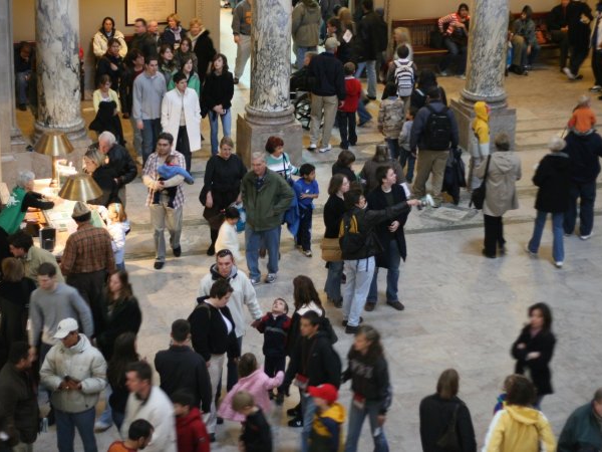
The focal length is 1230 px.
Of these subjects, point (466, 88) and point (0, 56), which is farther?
point (466, 88)

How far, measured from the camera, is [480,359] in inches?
448

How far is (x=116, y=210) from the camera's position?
11.7 metres

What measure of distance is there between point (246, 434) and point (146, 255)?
545cm

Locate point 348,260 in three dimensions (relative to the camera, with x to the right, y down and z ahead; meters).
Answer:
(0.44, 0.32, 11.35)

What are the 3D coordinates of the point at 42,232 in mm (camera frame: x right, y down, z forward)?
(-2412, 61, 11459)

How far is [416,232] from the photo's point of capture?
14344mm

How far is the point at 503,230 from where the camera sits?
14.1m

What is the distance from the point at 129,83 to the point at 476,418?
860 cm

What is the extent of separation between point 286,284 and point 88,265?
9.17 ft

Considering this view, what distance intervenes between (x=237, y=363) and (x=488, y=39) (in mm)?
8163

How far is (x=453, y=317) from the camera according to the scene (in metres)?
12.2

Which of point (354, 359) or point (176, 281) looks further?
point (176, 281)

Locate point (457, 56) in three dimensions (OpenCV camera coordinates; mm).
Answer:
(2683, -2907, 21187)

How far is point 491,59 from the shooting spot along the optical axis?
54.3ft

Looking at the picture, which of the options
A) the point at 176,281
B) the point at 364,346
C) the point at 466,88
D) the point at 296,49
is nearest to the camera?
the point at 364,346

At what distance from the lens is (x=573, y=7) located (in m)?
21.2

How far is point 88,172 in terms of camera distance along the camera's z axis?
12.4m

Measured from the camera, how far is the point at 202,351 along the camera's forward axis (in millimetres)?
9601

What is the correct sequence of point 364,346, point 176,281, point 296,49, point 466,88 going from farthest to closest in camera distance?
point 296,49 > point 466,88 > point 176,281 > point 364,346

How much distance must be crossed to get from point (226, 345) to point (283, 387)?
0.92 m

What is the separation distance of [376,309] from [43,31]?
5.40 metres

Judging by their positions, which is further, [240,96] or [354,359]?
[240,96]
